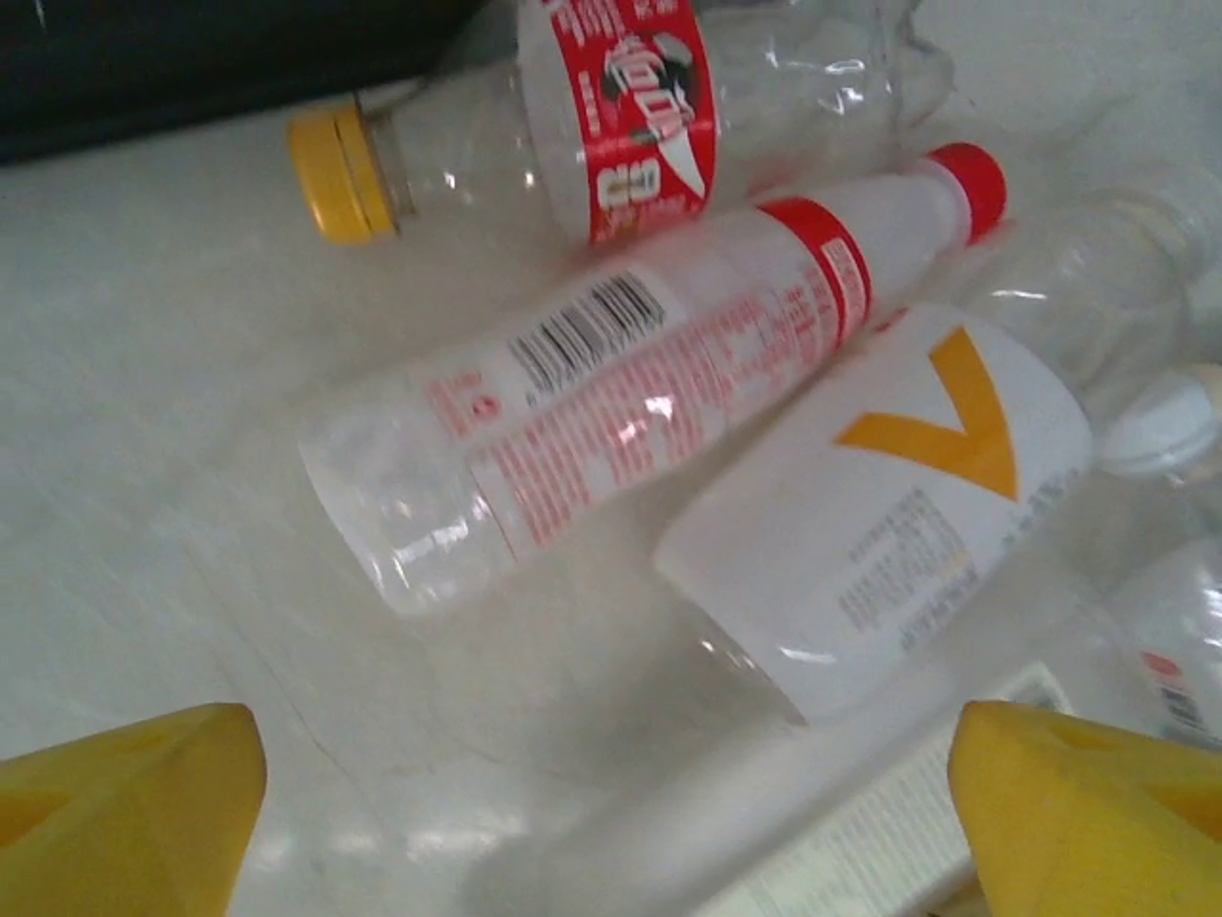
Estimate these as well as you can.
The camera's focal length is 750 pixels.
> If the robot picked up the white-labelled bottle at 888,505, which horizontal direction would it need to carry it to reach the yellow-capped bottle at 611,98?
Left
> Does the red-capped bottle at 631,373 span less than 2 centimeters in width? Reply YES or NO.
NO
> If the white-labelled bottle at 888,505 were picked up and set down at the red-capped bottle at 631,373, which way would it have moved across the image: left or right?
Left
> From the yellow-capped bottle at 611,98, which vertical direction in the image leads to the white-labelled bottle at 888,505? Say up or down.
Down
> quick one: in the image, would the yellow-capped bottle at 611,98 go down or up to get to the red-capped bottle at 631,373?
Down
